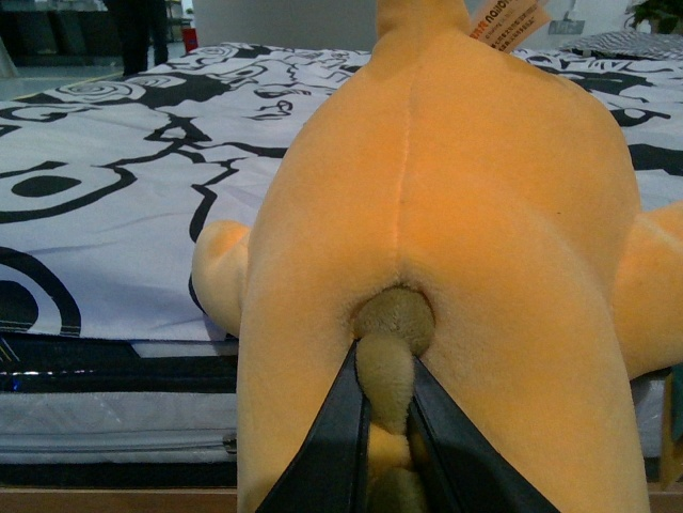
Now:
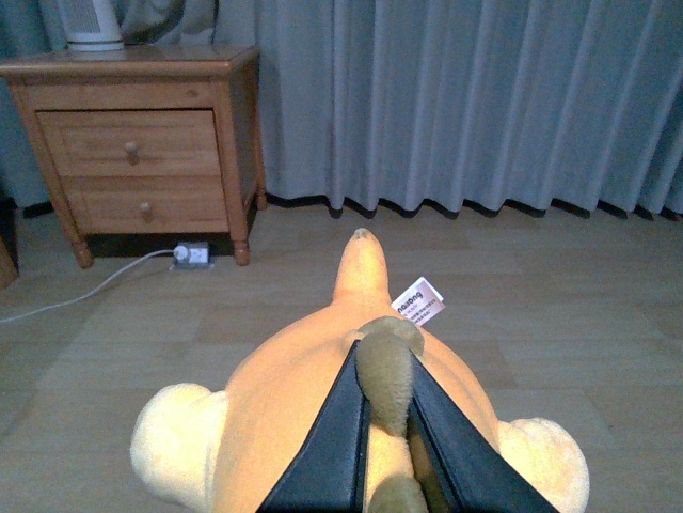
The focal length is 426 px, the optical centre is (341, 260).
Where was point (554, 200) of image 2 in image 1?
hidden
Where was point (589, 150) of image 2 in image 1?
hidden
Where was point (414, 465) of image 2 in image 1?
on the gripper
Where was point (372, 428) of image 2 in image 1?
moved
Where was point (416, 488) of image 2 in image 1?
on the gripper
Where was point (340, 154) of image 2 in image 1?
hidden
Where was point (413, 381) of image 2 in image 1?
on the gripper
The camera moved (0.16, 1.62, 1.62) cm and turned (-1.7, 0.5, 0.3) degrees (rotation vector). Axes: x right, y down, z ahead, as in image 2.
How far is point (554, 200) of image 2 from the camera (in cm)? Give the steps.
Match in image 1: hidden, so can't triangulate
Estimated depth: about 149.5 cm
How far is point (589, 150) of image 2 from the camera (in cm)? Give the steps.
Match in image 1: hidden, so can't triangulate
Estimated depth: about 133.7 cm
